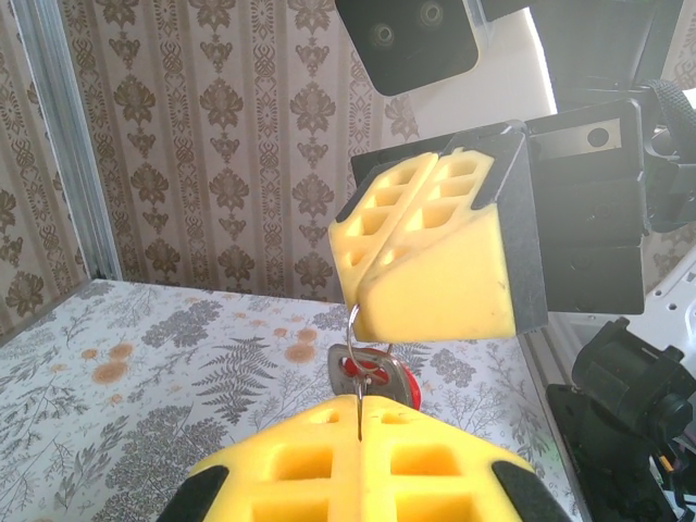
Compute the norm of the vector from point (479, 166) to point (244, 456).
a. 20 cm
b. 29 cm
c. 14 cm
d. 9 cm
d
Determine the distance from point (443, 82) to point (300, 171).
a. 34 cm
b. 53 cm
b
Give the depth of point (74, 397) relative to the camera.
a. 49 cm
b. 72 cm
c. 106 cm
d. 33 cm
a
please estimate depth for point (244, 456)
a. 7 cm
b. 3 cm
a
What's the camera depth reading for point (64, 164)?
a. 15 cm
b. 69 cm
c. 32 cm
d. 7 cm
b
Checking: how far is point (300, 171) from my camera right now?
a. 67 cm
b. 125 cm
a
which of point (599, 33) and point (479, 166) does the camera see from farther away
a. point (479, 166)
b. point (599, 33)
b
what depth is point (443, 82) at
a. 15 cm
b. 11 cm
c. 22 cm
a
